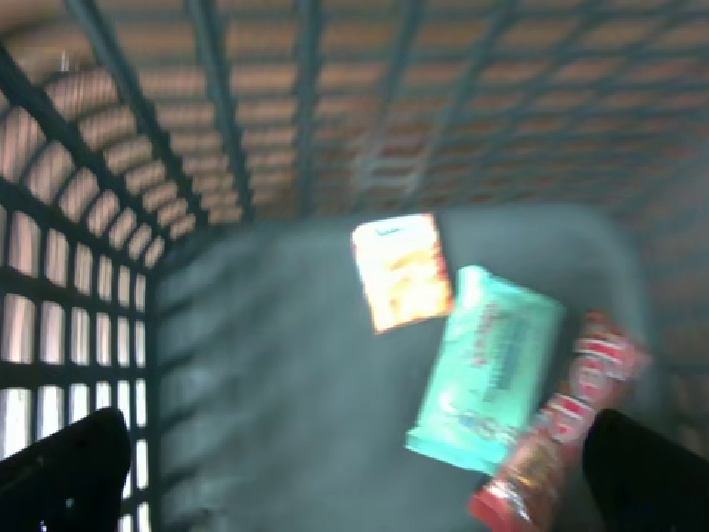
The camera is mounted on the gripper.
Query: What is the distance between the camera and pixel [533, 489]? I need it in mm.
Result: Roughly 300 mm from the viewpoint.
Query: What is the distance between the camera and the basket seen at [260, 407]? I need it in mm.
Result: Roughly 319 mm from the viewpoint.
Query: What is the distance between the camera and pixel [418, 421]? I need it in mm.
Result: Roughly 320 mm from the viewpoint.
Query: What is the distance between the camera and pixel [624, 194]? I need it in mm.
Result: Roughly 349 mm from the viewpoint.
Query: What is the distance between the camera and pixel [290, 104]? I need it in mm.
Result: Roughly 220 mm from the viewpoint.
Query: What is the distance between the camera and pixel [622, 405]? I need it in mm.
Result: Roughly 346 mm from the viewpoint.
